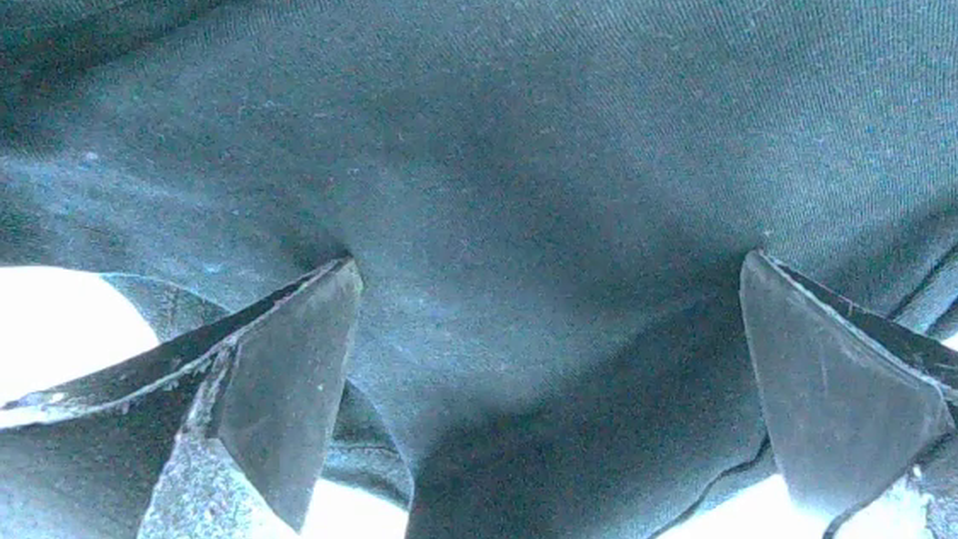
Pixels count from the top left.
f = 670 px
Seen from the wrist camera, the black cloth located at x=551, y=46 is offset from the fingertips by 0.1 centimetres to the right.
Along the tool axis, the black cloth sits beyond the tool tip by 1.1 centimetres.
